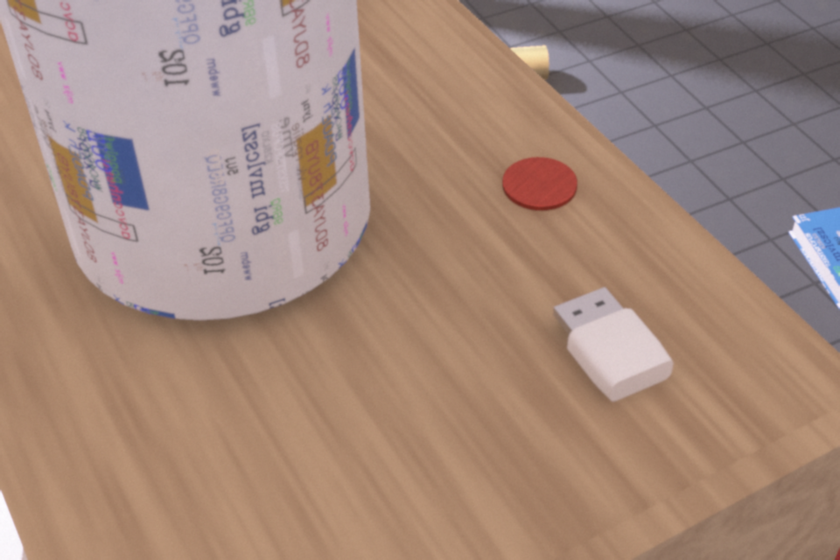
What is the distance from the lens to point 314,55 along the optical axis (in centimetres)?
24.8

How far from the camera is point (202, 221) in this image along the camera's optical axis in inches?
10.25

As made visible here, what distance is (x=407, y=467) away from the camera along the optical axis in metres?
0.259

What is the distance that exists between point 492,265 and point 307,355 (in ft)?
0.172

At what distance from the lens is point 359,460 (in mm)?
261

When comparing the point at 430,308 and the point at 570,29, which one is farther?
the point at 570,29

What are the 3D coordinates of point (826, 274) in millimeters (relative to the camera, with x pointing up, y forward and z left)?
(4, 831, -277)

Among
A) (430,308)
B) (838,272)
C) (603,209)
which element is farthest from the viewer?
(838,272)

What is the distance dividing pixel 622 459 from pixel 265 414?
79 mm

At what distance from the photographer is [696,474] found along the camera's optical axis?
257mm

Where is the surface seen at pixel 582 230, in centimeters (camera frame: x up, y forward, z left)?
(1.3, 30.9, -4.1)

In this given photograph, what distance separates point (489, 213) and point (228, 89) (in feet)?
0.315

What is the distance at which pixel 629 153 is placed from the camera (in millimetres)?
935

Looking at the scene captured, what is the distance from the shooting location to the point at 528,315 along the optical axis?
28.9 centimetres

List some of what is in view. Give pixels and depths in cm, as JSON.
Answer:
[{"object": "plug", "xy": [612, 345], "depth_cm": 27.3}]

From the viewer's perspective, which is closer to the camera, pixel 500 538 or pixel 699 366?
pixel 500 538

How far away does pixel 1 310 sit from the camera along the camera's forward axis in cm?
29.4

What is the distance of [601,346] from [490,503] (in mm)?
46
